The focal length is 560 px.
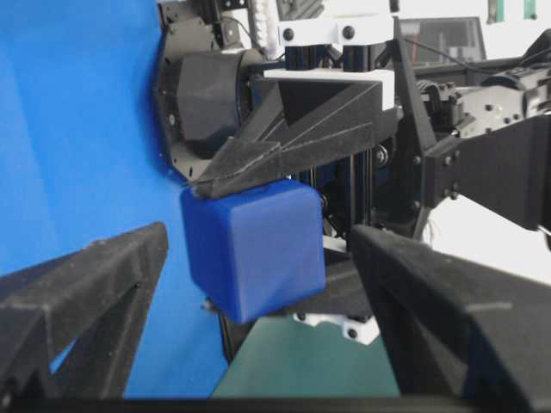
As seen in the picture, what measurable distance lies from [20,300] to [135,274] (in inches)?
1.45

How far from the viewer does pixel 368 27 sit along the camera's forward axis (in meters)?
0.226

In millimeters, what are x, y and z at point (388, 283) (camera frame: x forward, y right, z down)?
(132, 28, 16)

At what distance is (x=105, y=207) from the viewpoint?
0.518 m

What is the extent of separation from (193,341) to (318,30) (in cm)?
51.3

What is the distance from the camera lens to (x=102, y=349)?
12.2 centimetres

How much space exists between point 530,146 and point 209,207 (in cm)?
15.4

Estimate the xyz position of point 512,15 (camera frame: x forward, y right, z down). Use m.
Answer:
(1.957, 0.845, -0.696)

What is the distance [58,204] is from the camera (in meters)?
0.460

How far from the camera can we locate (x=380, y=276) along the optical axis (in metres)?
0.139

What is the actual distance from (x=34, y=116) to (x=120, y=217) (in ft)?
0.458

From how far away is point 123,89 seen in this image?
54.7 cm

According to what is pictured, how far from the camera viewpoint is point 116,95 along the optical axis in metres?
0.536

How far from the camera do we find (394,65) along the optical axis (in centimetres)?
25.2

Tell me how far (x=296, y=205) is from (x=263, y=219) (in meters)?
0.013

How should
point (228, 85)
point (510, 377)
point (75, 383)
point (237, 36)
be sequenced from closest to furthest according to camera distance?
point (510, 377)
point (75, 383)
point (228, 85)
point (237, 36)

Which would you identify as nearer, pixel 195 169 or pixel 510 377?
pixel 510 377

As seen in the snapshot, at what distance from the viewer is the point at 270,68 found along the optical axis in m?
0.617

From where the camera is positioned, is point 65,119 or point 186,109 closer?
point 65,119

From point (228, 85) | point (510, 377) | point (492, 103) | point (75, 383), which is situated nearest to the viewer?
point (510, 377)

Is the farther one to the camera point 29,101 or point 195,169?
point 195,169

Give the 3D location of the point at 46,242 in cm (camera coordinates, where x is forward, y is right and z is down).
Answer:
(44.5, -17.9, 2.2)

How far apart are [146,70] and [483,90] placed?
35.5cm
